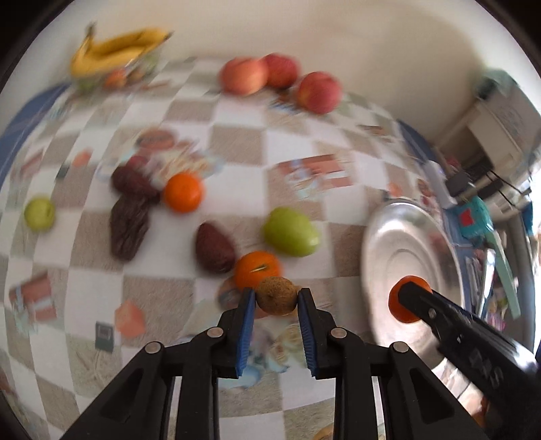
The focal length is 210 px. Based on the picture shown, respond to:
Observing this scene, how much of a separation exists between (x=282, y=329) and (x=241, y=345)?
92 mm

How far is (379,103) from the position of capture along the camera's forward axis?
403mm

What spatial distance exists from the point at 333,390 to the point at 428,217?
10.18 inches

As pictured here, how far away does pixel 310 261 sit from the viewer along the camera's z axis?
0.629 feet

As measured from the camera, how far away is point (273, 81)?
276 mm

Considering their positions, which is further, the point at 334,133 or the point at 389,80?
the point at 389,80

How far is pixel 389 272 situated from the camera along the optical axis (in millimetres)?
217

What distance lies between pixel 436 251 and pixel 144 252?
0.37m

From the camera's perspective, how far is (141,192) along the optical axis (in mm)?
145

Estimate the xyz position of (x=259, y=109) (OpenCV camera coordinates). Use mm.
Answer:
(-19, -179, 248)

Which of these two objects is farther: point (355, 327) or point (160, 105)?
point (160, 105)

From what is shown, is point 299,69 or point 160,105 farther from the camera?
point 299,69

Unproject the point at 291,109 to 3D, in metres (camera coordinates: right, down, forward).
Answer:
(0.028, -0.197, 0.274)

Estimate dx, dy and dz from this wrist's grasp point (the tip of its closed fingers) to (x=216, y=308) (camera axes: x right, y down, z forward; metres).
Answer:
(-0.044, 0.020, 0.021)

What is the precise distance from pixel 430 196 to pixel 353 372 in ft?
1.27

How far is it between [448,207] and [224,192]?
1.494 feet

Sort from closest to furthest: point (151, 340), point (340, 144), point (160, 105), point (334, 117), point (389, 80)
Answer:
point (151, 340), point (160, 105), point (340, 144), point (334, 117), point (389, 80)

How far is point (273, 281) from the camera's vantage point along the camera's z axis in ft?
0.40

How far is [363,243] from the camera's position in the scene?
7.13 inches

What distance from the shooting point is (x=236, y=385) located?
0.13 m

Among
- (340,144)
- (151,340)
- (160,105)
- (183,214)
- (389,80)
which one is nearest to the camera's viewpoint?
(151,340)

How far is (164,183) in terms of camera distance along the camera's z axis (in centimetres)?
17.5

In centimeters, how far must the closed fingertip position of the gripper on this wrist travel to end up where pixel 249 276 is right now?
2.3

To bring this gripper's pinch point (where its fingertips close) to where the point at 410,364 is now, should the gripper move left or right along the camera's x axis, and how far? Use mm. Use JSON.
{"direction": "right", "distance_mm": 51}

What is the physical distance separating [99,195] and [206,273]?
0.14 meters

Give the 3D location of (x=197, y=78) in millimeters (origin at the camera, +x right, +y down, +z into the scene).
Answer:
(-129, -269, 256)

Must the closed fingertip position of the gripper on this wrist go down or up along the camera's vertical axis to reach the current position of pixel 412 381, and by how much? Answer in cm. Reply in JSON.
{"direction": "down", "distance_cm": 1.8}
